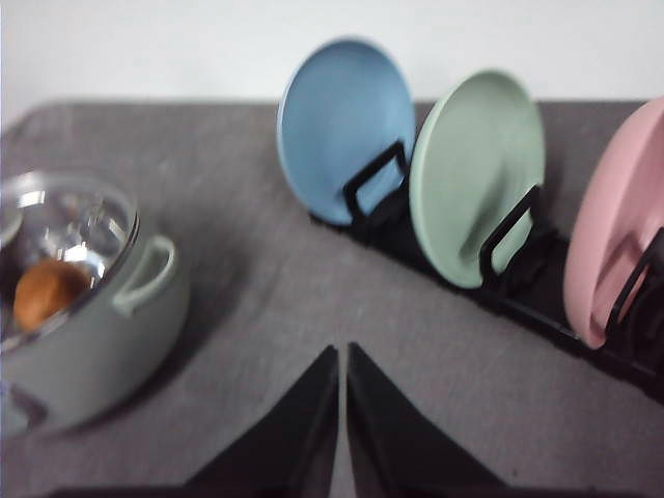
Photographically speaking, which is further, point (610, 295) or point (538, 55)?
point (538, 55)

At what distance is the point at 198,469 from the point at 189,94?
2.290 feet

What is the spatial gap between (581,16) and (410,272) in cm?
41.2

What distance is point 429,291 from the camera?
19.25 inches

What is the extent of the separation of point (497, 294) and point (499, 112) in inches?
6.89

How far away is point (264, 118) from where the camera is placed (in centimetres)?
79.0

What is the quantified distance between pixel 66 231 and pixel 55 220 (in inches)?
0.65

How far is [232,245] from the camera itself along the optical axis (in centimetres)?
58.3

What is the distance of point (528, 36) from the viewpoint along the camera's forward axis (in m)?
0.642

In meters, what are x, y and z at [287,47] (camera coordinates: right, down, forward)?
(-0.086, -0.323, 0.758)

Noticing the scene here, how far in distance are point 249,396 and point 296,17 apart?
0.566 metres

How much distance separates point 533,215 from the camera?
0.475 metres

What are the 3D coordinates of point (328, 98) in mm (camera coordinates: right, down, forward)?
(-14, -163, 512)

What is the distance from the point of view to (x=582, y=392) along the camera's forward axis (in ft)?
1.287

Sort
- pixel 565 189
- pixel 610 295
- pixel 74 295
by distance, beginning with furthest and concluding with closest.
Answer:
pixel 565 189 > pixel 74 295 > pixel 610 295

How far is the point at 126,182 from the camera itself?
718mm

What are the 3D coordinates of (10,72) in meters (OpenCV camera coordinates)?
(-0.680, -0.362, 0.965)

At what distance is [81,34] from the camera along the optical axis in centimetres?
85.8

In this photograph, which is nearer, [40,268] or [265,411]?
[265,411]

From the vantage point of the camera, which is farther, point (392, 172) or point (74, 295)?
point (392, 172)

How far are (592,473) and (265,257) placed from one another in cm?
38.2

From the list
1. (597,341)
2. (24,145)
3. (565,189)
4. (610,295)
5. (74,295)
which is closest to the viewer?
(597,341)

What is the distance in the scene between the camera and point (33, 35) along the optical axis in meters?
0.884
